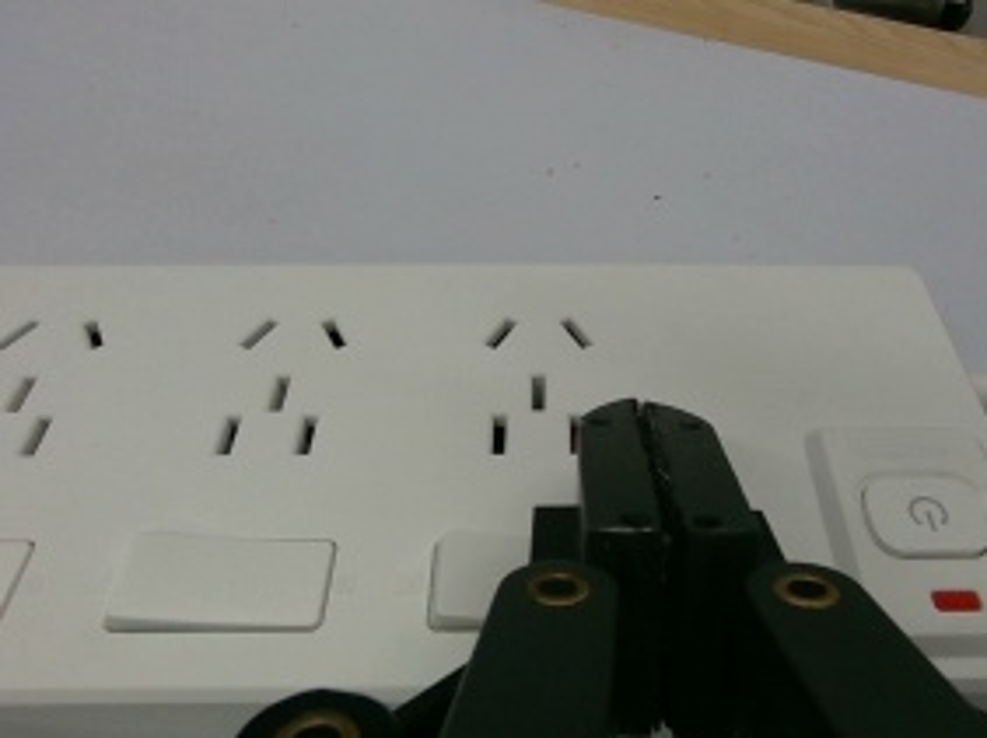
The power button appears at a camera distance of 113 mm.
Side to side, the width of the power button is about 17 mm.
The range from the camera to the white power strip is 118 mm.
